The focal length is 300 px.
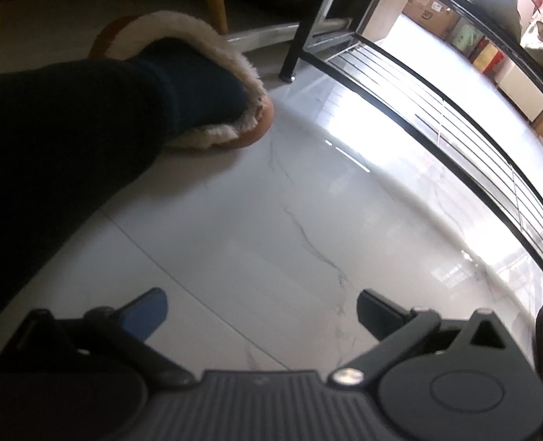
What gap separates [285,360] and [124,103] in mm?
220

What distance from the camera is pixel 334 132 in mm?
403

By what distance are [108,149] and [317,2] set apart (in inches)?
14.14

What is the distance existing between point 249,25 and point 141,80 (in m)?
0.499

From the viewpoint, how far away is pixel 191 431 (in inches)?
1.63

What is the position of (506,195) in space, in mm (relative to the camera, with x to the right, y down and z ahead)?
(583, -64, 553)

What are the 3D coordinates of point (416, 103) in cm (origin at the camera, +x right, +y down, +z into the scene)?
(34.6, -27.7, 59.6)

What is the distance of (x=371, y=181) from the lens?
0.371m

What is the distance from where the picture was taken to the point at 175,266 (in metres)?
0.230

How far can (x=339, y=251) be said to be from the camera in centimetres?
29.2

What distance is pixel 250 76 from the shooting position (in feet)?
0.967

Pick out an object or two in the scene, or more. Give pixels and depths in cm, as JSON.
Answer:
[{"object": "brown fur-lined slipper", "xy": [234, 57], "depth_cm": 27.9}, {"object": "white marble floor", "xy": [259, 210], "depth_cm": 28.8}]

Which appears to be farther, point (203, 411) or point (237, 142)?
point (237, 142)

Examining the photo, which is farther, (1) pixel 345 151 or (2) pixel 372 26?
(2) pixel 372 26

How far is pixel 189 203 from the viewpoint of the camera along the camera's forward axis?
0.266 metres

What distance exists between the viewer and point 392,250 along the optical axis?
12.52 inches

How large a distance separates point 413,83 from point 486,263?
53.2 cm

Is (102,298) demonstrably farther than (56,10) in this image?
No
